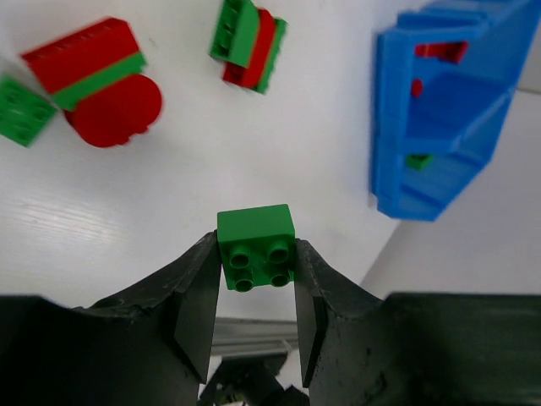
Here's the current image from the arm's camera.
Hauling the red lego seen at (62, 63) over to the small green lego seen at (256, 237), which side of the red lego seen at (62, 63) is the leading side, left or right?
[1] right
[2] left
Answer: 1
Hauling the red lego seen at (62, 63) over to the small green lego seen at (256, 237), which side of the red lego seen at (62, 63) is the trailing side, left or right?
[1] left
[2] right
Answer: 1
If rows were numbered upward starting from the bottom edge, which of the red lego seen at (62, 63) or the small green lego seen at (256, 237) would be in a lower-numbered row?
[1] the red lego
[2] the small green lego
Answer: 2
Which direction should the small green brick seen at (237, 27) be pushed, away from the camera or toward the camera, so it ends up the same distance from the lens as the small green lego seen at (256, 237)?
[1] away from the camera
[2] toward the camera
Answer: 2
